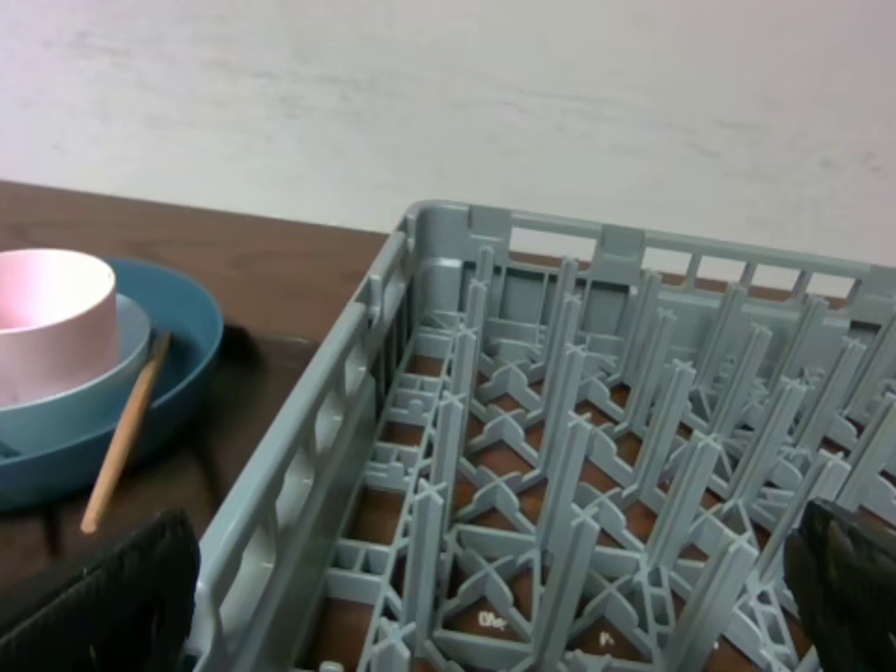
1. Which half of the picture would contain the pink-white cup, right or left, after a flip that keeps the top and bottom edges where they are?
right
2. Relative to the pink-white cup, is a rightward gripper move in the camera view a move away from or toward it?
away from
